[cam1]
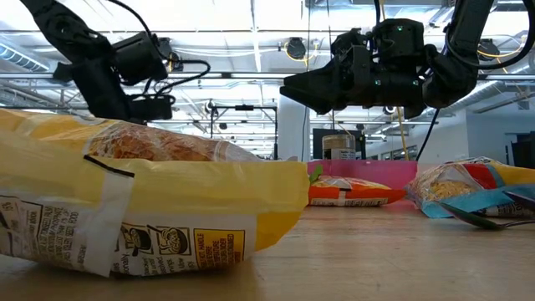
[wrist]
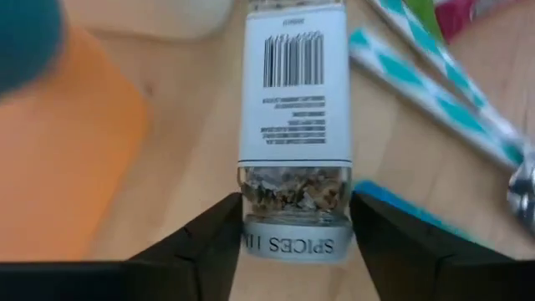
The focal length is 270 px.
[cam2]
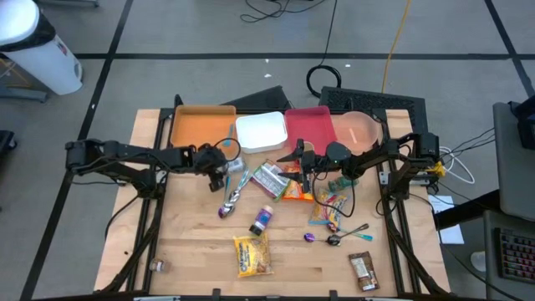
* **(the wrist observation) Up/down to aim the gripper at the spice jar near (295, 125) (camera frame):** up
